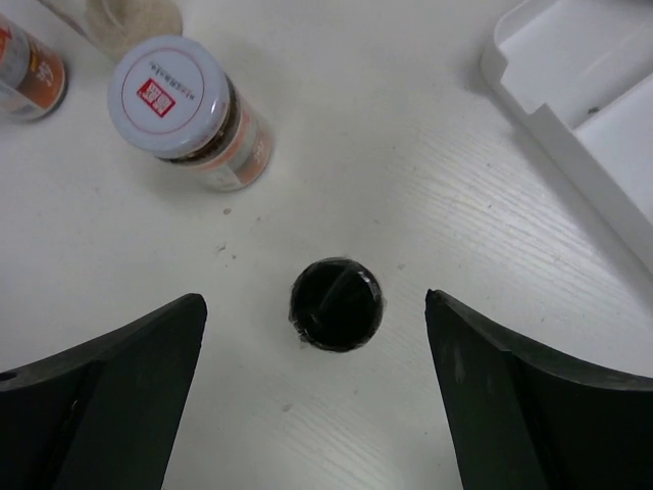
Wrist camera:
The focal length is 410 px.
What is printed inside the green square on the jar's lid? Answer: The square is red, not green; its print isn't clearly legible.
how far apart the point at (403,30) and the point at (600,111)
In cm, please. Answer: 14.1
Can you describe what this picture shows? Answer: A gripper with two dark fingers is above a white surface holding a small round black object, some jars with orange labels and a white tray.
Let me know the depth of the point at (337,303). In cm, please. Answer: 16.8
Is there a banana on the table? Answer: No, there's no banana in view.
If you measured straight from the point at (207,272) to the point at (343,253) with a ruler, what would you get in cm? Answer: 9.8
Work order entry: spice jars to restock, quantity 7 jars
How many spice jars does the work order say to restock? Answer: 7 jars
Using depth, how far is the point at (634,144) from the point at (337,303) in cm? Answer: 22.8
